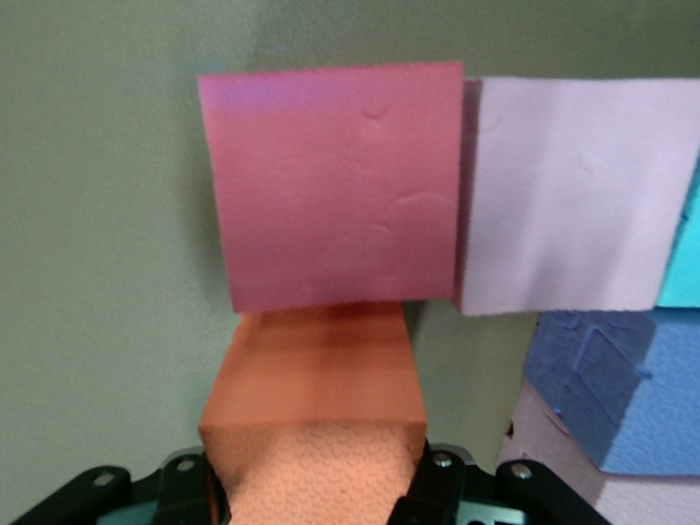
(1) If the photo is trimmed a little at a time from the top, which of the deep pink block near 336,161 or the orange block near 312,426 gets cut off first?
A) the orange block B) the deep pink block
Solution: B)
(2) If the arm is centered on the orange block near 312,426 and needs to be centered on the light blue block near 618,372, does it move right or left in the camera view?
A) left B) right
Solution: B)
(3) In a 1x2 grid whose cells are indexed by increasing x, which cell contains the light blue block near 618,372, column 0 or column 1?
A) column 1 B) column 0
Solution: A)
